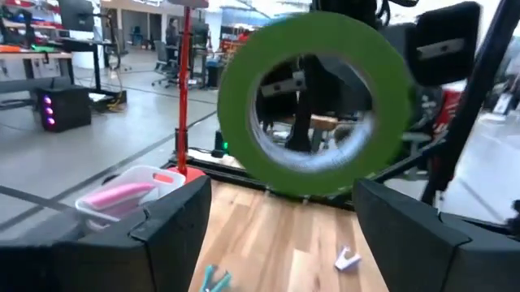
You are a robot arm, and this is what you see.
**Question:** how wide the green tape roll is? I need it in millimeters. Roughly is fine.
**Answer:** 115 millimeters

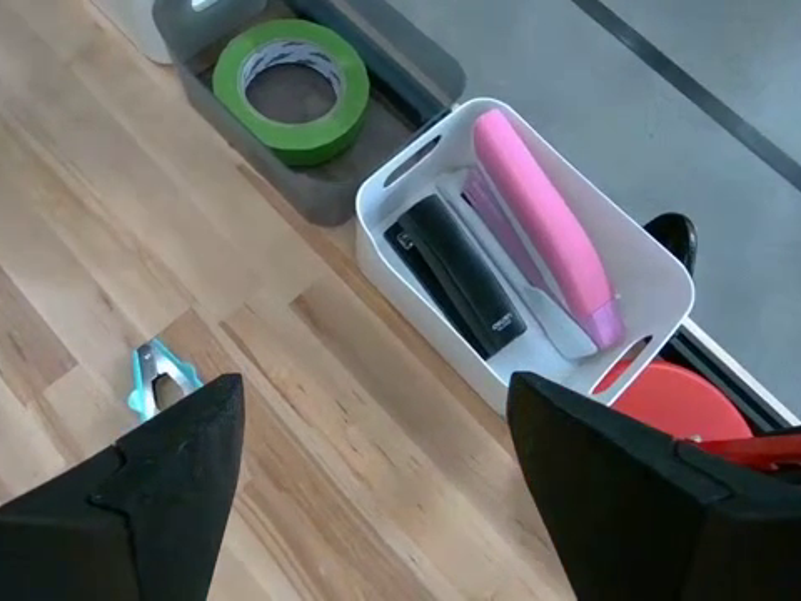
**Question:** how wide the white bin at pixel (648,274) is? I need it in millimeters. Roughly is fine.
**Answer:** 201 millimeters

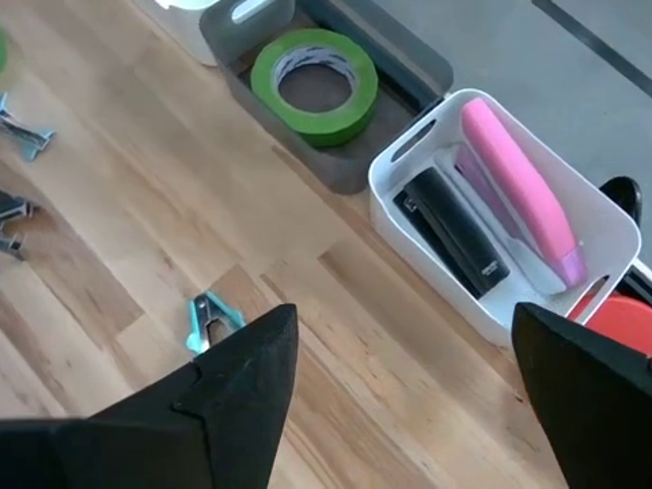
**Question:** how wide the pink stapler is? I need it in millimeters. Roughly is fine.
**Answer:** 50 millimeters

